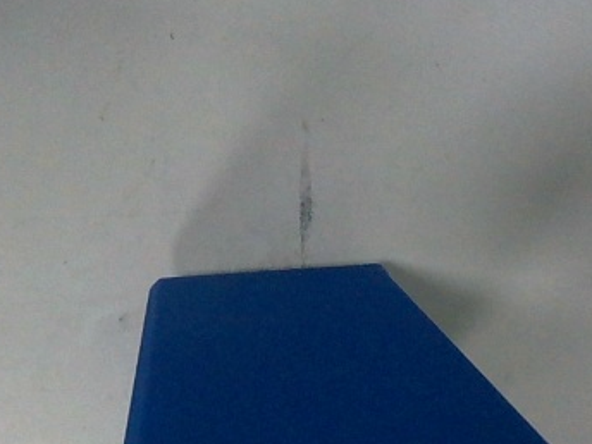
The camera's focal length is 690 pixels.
From the lens, pixel (529, 140) is about 14.5 centimetres away.
Pixel (198, 80) and pixel (185, 93) are 0.4 centimetres apart.
The distance of pixel (30, 253) from pixel (529, 140) is about 10.2 centimetres.
Seen from the camera, pixel (30, 253) lies at a depth of 13.2 centimetres.
The range from the camera to pixel (283, 152) is 13.7 centimetres.
In camera coordinates, pixel (394, 214) has a depth of 14.2 centimetres.
